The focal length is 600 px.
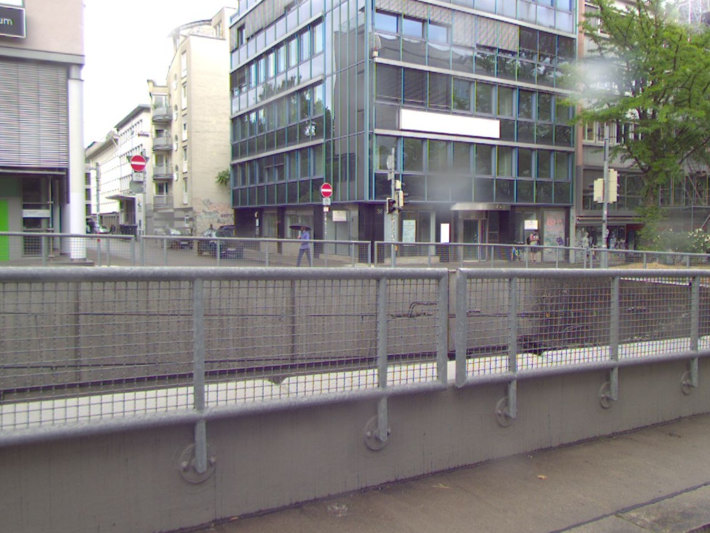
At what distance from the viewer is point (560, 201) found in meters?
35.3

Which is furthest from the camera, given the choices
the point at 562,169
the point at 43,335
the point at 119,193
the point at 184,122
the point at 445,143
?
the point at 119,193

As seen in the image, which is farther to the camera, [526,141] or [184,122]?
[184,122]

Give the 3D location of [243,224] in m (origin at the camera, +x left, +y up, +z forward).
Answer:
(8.03, 2.90, 42.88)

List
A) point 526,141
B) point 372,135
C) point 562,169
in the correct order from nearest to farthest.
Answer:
point 372,135 < point 526,141 < point 562,169

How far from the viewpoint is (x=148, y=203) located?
70702 mm

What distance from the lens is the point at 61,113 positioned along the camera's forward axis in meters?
20.1

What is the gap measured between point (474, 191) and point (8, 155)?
21.1m

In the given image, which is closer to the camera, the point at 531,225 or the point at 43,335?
the point at 43,335

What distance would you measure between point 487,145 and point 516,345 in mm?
18130

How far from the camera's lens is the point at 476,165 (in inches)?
1505

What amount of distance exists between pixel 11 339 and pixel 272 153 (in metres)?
27.4

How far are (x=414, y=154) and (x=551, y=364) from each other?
701 inches

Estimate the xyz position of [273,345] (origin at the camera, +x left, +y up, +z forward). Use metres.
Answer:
(1.61, -1.49, 11.76)

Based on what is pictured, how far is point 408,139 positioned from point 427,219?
423cm

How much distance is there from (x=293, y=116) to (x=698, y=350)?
29834 mm

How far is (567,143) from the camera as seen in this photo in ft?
113

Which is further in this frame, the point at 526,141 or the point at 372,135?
the point at 526,141

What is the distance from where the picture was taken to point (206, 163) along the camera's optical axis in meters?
52.8

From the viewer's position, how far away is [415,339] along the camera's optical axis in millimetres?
13612

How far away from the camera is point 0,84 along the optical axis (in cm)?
1923

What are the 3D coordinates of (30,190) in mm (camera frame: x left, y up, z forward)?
(11712, 2626, 21158)

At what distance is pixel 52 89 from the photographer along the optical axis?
65.6 ft
